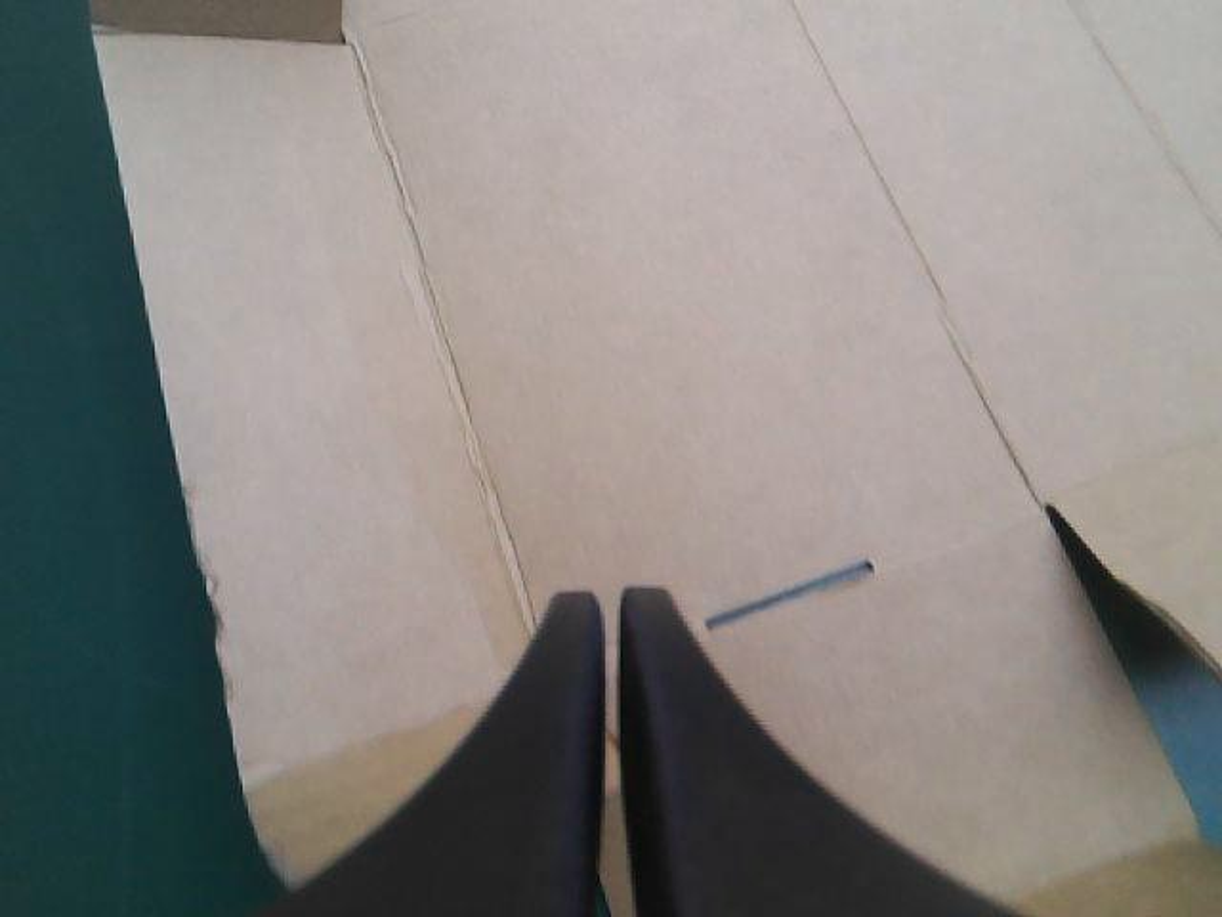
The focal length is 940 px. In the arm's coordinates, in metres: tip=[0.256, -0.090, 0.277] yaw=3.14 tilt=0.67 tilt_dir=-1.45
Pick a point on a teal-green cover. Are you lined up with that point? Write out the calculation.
Teal-green cover: pixel (125, 820)
Spot straight below the gripper: (674, 687)
Error right in the image ≈ -0.189 m
Error up in the image ≈ -0.037 m
Image right, in the arm's axes = (cos(yaw), sin(yaw)) = (cos(3.14), sin(3.14)) = (-1.000, 0.002)
Image up, in the arm's axes = (-sin(yaw), cos(yaw)) = (-0.002, -1.000)
Move = error right × image right + error up × image up = -0.189 × (-1.000, 0.002) + (-0.037) × (-0.002, -1.000) = (0.189, 0.037) m
New position = tip + move = (0.256, -0.090) + (0.189, 0.037) = (0.445, -0.053) m
Length of the move = √(0.189² + 0.037²) = 0.193 m
Lined up (within 0.02 m)? 0.193 ≥ 0.02, so no
